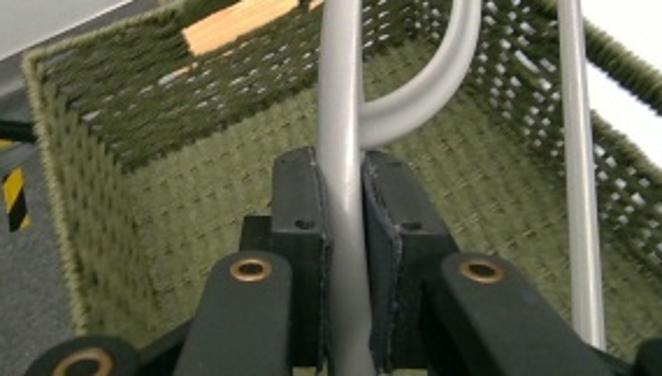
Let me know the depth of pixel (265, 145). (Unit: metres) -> 0.358 meters.
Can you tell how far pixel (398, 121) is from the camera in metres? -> 0.121 meters.
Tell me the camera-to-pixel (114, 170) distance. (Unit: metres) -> 0.333 meters.
